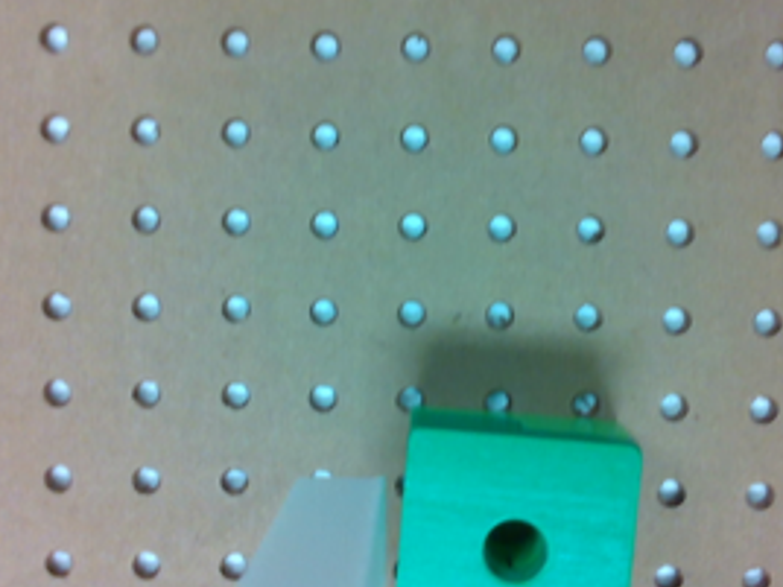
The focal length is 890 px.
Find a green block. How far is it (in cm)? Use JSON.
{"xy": [518, 532], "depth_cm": 25.0}
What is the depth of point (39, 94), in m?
0.25
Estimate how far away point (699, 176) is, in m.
0.25
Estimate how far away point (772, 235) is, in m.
0.25
